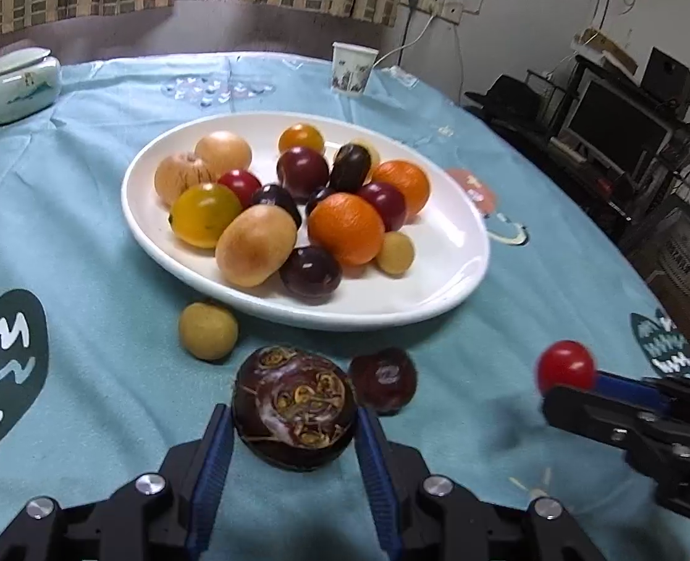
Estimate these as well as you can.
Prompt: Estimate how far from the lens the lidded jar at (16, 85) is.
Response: 29.4 centimetres

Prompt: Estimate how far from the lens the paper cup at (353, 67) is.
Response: 52.6 centimetres

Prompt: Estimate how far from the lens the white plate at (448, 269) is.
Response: 25.5 centimetres

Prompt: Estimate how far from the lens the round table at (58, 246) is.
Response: 19.6 centimetres

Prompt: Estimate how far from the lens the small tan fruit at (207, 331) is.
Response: 16.1 centimetres

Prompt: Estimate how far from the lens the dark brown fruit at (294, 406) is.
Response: 10.6 centimetres

